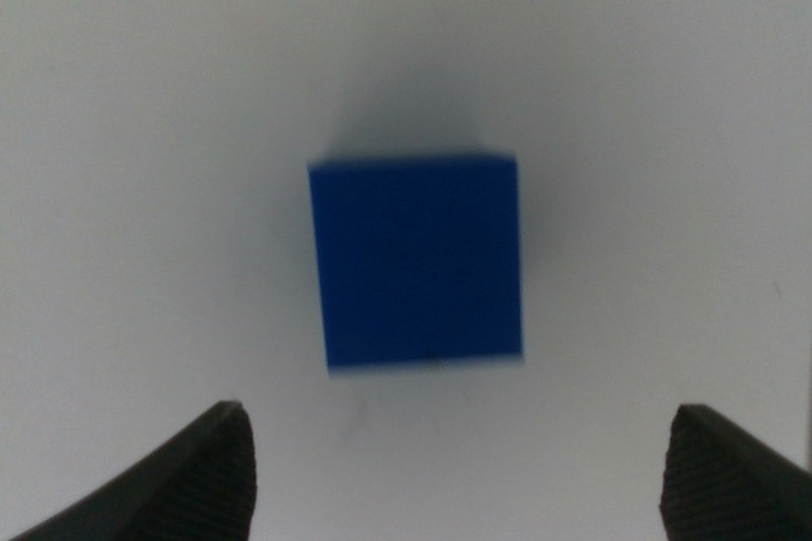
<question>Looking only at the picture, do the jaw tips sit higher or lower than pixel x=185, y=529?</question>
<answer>higher</answer>
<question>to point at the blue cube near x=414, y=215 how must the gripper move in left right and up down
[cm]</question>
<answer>left: 1.0 / up: 2.6</answer>
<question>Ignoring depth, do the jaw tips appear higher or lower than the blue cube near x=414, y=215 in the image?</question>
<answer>lower</answer>
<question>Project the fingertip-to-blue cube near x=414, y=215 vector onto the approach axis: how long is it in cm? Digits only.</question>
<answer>5.9</answer>
